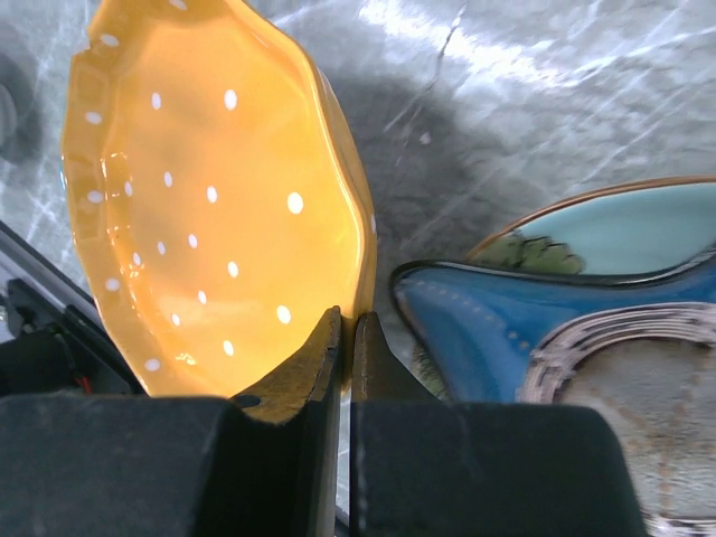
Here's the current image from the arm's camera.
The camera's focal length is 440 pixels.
What is the distance between the camera and the pale green plate at 610,229, in millimetres? Number only. 150
Distance of the orange scalloped plate at 201,201 from the lens, in millimetres? Number only. 202
From where this photo was taken, how far away is the navy star-shaped plate at 503,336, in millimetres? Number only. 173
How far back from the lens is the surface at 285,76, in millimetres? Number only. 151
